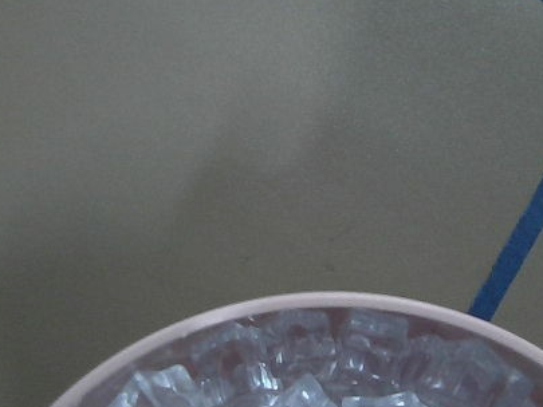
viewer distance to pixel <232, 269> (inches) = 10
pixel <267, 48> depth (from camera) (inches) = 10
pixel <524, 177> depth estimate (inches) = 10
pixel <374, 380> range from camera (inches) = 8
